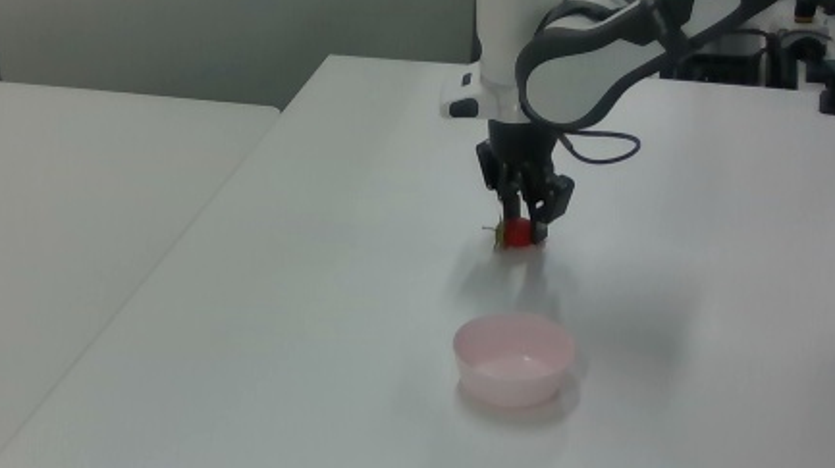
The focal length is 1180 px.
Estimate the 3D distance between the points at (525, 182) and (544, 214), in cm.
4.4
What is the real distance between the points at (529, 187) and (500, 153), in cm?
5.9
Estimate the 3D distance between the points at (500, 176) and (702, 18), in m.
0.379
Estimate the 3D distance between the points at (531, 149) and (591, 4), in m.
0.198
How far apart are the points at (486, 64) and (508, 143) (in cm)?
9.6
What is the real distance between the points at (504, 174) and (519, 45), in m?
0.198
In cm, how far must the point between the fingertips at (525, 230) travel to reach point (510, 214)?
2.6
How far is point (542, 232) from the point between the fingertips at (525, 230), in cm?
4.0
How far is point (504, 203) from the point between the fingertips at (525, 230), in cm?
4.3
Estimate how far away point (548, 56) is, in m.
1.087
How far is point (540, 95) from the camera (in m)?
1.106
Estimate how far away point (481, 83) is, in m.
1.250
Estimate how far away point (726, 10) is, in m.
0.993
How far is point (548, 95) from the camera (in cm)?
110.1
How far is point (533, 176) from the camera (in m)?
1.316
